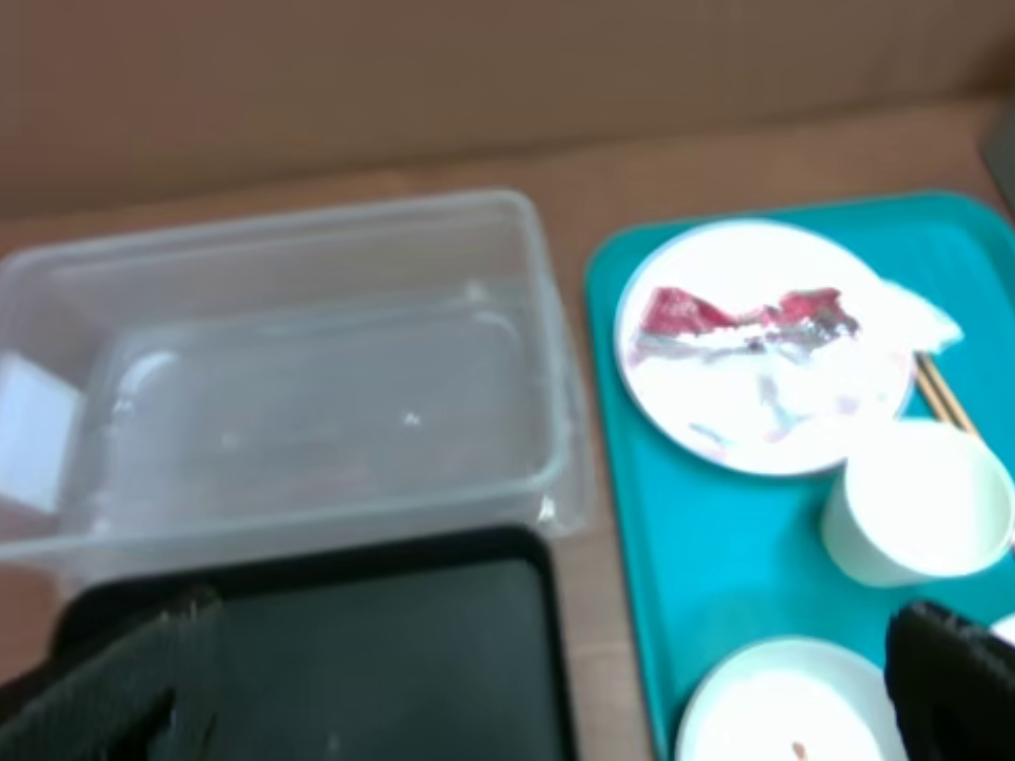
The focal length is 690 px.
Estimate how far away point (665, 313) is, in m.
0.42
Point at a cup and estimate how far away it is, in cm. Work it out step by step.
Pixel: (925, 499)
Endpoints: (920, 421), (920, 582)
Apparent size = 582 − 421 = 161 px
Physical size ≈ 7.9 cm
Distance from the camera = focal length × physical size / apparent size = 690 × 7.9 / 161 = 33.9 cm
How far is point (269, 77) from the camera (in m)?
0.48
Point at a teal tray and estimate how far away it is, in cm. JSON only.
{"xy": [736, 582], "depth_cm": 39.5}
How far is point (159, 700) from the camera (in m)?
0.08
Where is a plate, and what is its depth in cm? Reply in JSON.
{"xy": [764, 409], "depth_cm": 43.4}
